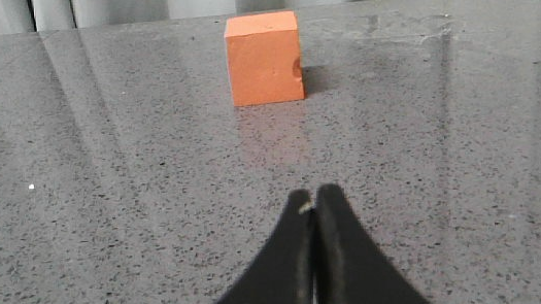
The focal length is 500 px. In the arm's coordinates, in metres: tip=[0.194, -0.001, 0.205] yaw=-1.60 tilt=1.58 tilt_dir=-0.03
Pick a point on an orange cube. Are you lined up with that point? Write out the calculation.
Orange cube: at (263, 59)
Where the gripper would land if lowered straight down: below the picture
Gap right in the picture ≈ -0.050 m
Gap up in the picture ≈ 0.280 m
Picture right, in the arm's axes = (cos(yaw), sin(yaw)) = (cos(-1.60), sin(-1.60)) = (-0.029, -1.000)
Picture up, in the arm's axes = (-sin(yaw), cos(yaw)) = (1.000, -0.029)
Move = gap right × picture right + gap up × picture up = -0.050 × (-0.029, -1.000) + 0.280 × (1.000, -0.029) = (0.281, 0.042) m
New position = tip + move = (0.194, -0.001) + (0.281, 0.042) = (0.475, 0.041) m
Length of the move = √(0.281² + 0.042²) = 0.284 m
Lined up (within 0.02 m)? 0.284 ≥ 0.02, so no
